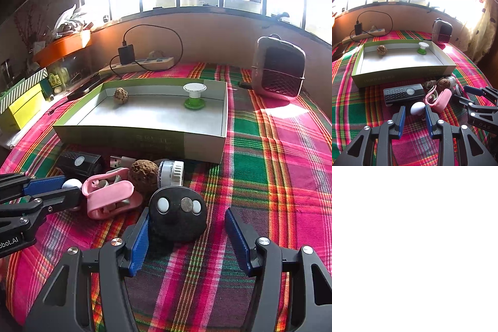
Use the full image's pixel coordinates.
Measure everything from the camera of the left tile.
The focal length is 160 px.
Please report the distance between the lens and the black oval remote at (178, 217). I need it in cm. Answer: Maybe 10.8 cm.
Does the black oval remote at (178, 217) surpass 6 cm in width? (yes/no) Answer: no
